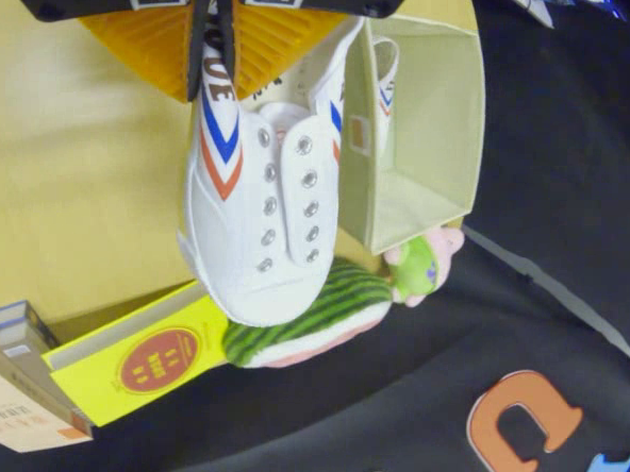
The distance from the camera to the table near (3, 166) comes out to 134 mm.
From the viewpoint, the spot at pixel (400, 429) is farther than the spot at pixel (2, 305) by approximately 177 mm.
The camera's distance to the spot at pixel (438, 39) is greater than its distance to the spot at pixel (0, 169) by 101 mm.
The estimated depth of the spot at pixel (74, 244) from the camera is 190 mm.
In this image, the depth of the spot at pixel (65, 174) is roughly 162 mm.
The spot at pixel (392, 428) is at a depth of 355 mm.
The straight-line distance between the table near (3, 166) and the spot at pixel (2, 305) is 136 mm.
